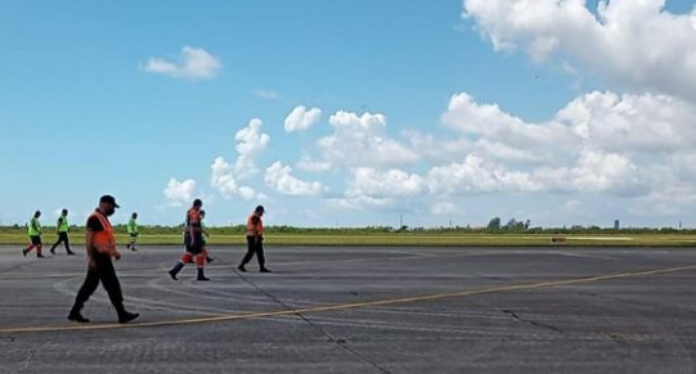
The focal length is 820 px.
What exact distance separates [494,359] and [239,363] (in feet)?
8.76

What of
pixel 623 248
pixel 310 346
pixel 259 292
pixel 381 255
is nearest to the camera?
pixel 310 346

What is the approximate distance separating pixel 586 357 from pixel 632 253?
97.2 ft

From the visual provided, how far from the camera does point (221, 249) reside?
3616 centimetres

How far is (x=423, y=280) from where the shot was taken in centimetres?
1905

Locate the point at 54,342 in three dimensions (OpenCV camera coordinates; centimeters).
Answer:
(-336, 179, 922)

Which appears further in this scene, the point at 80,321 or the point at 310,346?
the point at 80,321

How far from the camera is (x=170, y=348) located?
8.90m

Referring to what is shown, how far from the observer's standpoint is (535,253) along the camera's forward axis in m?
35.2

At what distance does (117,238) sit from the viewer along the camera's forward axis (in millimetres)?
55442

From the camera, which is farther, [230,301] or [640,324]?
[230,301]

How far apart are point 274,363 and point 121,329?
3.13 m

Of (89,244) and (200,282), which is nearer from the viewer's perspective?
(89,244)

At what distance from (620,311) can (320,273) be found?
9521 mm

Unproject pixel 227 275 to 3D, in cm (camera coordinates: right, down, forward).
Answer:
(-300, 220, 2011)

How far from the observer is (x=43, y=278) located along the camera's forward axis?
18570 millimetres

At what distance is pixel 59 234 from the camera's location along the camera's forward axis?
99.8 ft

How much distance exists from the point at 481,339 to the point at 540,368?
1827 millimetres

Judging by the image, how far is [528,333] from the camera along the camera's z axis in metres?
10.6

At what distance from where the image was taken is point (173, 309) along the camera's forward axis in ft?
41.8

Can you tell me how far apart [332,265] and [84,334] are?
1527cm

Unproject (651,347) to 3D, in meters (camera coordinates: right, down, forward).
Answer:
(3.55, 1.88, 9.67)

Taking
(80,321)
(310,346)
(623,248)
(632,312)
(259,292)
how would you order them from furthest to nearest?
(623,248), (259,292), (632,312), (80,321), (310,346)
